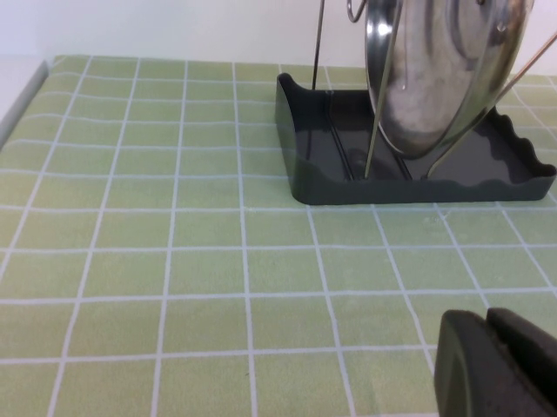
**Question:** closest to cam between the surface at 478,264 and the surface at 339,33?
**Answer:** the surface at 478,264

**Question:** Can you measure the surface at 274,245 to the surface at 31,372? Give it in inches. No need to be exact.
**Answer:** 6 inches

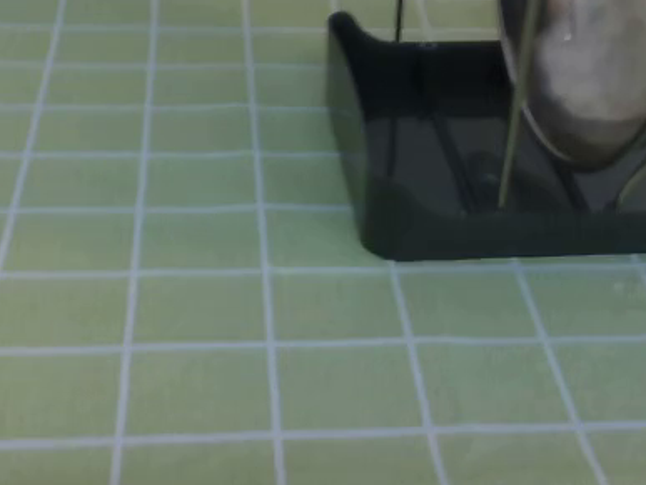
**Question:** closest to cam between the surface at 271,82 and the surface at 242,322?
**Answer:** the surface at 242,322

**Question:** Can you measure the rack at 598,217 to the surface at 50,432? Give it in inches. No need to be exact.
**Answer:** 9 inches

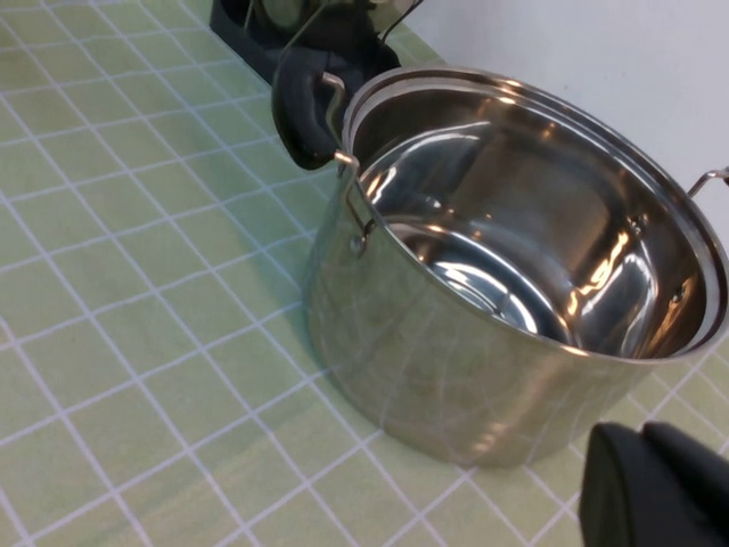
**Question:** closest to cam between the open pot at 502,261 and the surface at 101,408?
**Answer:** the surface at 101,408

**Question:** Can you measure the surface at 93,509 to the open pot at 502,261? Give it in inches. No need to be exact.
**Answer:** 13 inches

